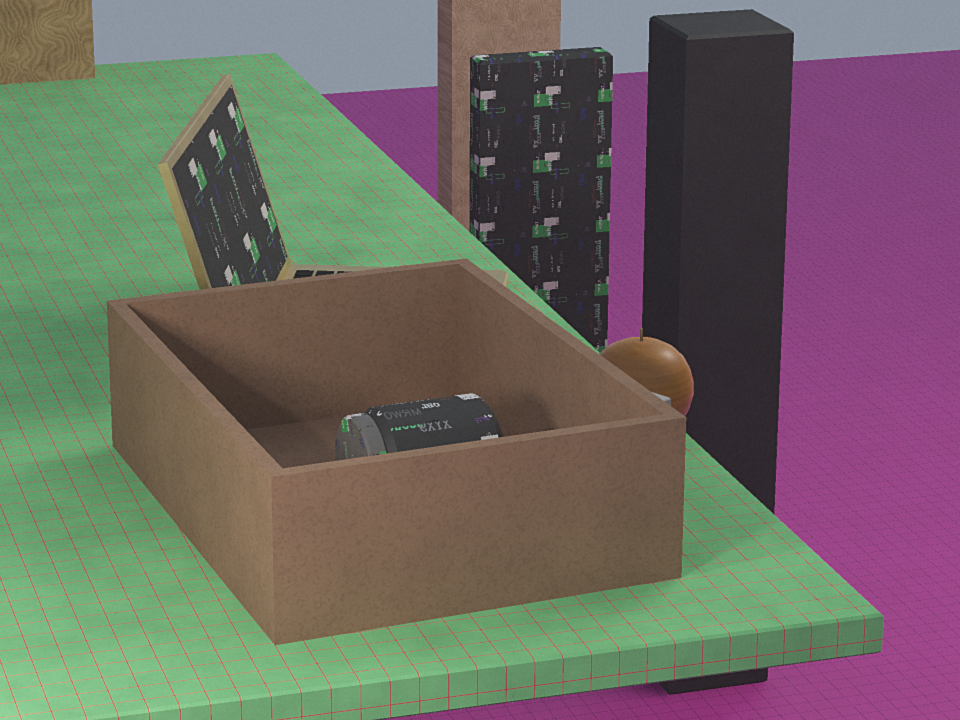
Depth ordering question: point column 200, row 519 in front of point column 847, row 513 relative to the camera? Format: JSON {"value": true}
For my depth test, please say which of point column 167, row 240 and point column 592, row 573 is the farther object. Format: JSON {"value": "point column 167, row 240"}
How far from point column 40, row 463 is point column 200, row 519, in centimetres? Format: JSON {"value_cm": 23}
How much is the distance from point column 847, row 513 to point column 167, row 240, in centimetres? Format: JSON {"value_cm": 171}
What depth does the camera see point column 40, row 463 at, in centimetres? Format: JSON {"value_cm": 220}
Range to point column 26, row 568, in centimetres? Format: JSON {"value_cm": 201}
i need the depth for point column 463, row 534
(Unit: centimetres) Format: JSON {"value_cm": 192}
